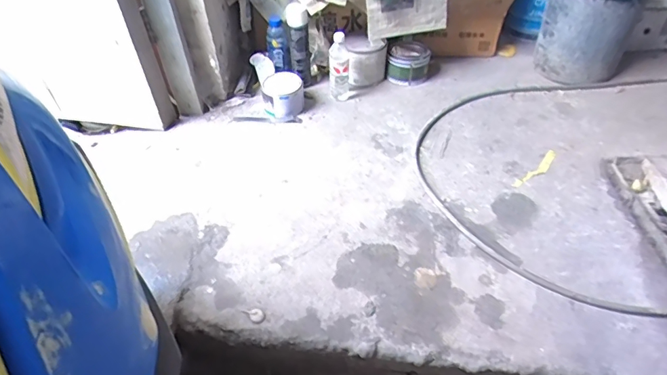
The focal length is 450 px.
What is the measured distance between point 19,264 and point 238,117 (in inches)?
47.38

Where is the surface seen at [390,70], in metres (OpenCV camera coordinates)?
(0.203, -0.414, 1.607)

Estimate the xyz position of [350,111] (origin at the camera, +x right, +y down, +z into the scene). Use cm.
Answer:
(5.8, -25.4, 151.2)

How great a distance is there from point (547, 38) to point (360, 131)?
0.740 meters

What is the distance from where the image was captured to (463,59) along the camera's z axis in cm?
171.8

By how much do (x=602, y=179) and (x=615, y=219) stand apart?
17.0cm

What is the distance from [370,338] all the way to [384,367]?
6.4 cm

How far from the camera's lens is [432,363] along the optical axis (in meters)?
0.906

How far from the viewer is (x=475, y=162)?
1326mm

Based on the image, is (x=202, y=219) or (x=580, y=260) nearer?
(x=580, y=260)

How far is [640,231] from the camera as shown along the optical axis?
3.776ft

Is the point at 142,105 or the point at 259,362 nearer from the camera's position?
the point at 259,362

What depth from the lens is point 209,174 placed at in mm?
1305

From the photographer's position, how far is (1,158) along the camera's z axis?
435 mm

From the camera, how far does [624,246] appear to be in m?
1.097

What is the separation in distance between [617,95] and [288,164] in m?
1.255

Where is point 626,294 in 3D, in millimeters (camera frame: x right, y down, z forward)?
(642, 235, 994)

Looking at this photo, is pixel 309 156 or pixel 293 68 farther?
pixel 293 68

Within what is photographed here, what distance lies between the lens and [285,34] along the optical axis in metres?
1.529

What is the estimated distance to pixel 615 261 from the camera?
106.4cm

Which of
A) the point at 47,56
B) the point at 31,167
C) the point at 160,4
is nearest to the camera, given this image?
the point at 31,167

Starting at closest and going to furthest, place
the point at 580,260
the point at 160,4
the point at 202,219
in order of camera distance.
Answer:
the point at 580,260 < the point at 202,219 < the point at 160,4

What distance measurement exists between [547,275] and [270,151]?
0.821 meters
